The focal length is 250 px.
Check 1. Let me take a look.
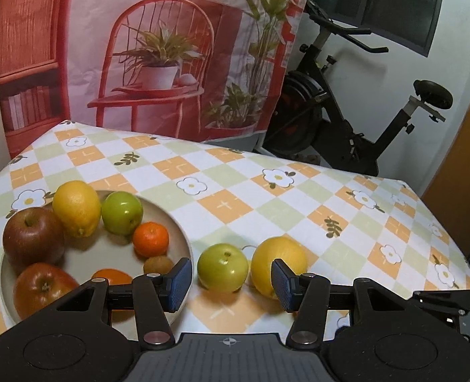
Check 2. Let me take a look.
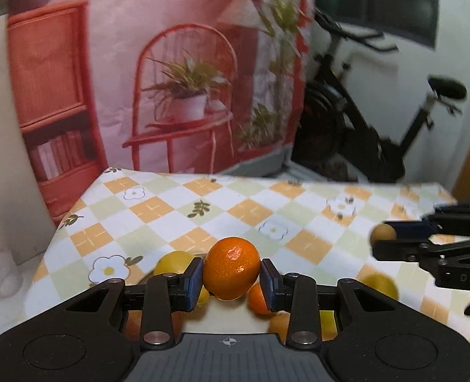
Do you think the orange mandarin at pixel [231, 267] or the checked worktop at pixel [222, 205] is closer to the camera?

It's the orange mandarin.

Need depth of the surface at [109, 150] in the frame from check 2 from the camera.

About 650 millimetres from the camera.

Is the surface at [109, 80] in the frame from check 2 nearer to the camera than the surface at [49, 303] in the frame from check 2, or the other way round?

The surface at [49, 303] in the frame from check 2, I think.

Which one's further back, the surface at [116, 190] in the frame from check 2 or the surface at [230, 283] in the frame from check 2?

The surface at [116, 190] in the frame from check 2 is further.

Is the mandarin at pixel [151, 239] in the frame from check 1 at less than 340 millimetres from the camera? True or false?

True

